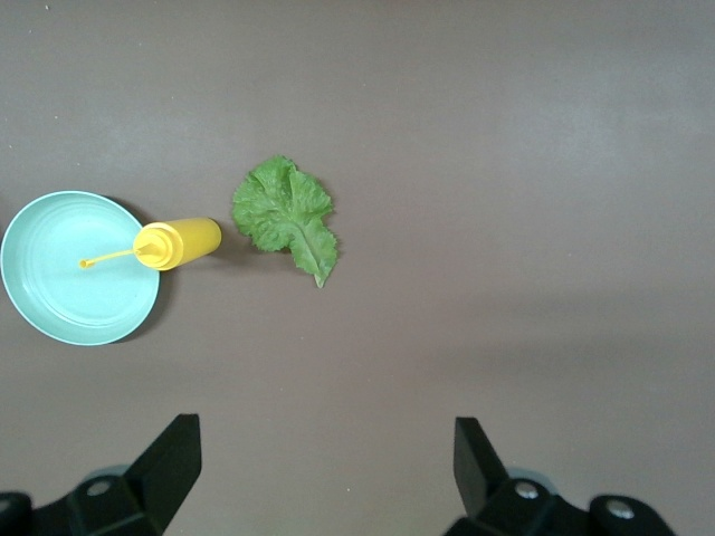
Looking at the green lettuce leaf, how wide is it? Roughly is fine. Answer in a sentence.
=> In reality, the green lettuce leaf is 10 cm wide.
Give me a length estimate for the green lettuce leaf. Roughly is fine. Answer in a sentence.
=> The longest measurement of the green lettuce leaf is around 14 cm.
